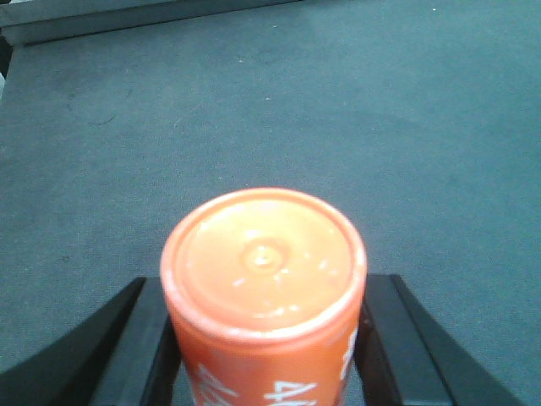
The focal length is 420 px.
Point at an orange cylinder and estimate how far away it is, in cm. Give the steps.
Pixel: (264, 266)
Endpoints: (165, 296), (362, 296)
Size in the image = 362 - 165 = 197 px
True size ≈ 4.1 cm
Distance from the camera = focal length × true size / size in the image = 420 × 4.1 / 197 = 8.7 cm
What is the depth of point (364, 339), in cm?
9.1
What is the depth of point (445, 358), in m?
0.08
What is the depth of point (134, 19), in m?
0.84
